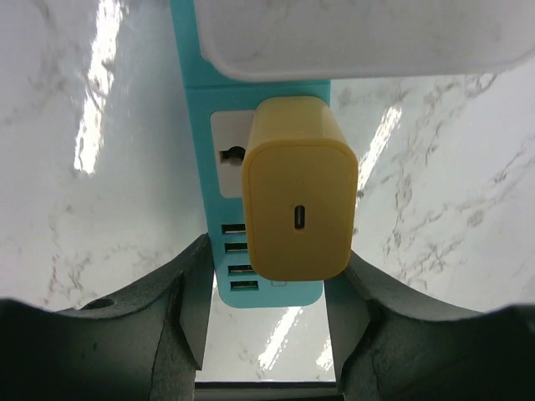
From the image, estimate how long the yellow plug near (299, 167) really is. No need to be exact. 6 centimeters, roughly.
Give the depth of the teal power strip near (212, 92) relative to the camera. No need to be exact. I'd say 11 centimeters.
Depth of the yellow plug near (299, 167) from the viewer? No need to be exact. It's about 8 centimeters away.
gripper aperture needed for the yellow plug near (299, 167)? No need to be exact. Close to 3 centimeters.
